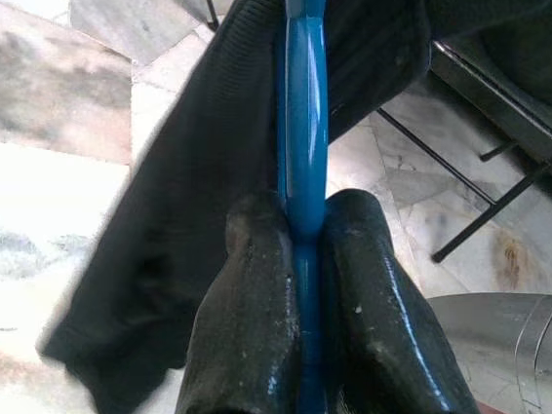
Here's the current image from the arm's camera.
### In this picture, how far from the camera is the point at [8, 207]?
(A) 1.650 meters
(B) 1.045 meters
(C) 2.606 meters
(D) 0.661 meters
D

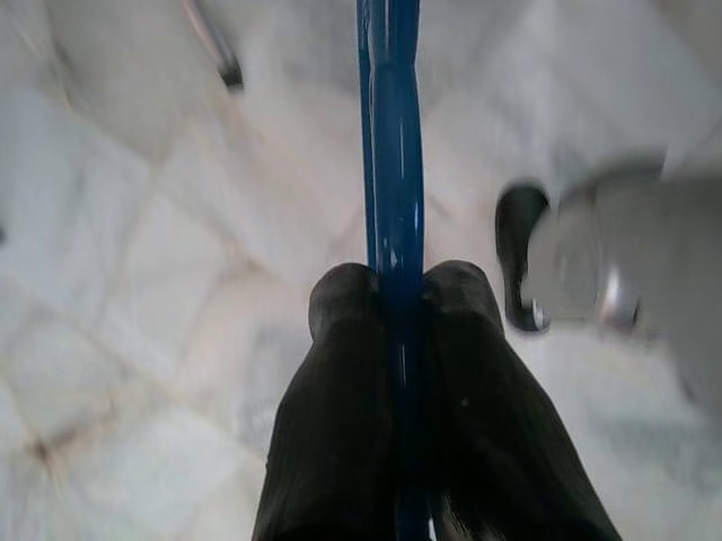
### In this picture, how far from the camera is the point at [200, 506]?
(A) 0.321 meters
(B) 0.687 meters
B

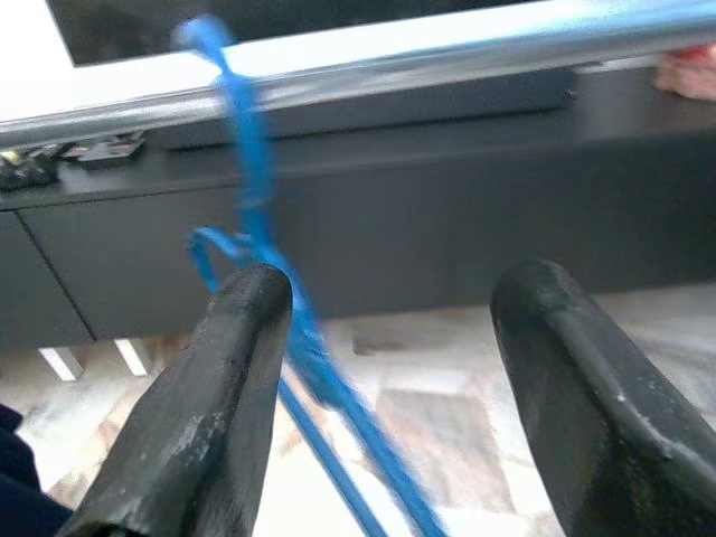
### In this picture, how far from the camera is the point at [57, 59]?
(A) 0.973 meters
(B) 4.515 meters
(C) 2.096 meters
A

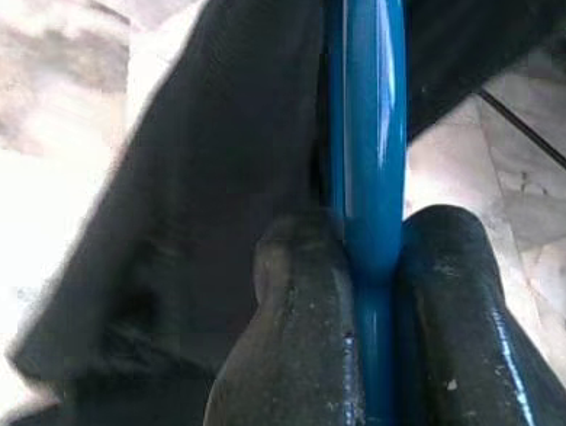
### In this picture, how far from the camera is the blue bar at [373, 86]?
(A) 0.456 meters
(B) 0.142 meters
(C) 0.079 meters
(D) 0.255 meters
C

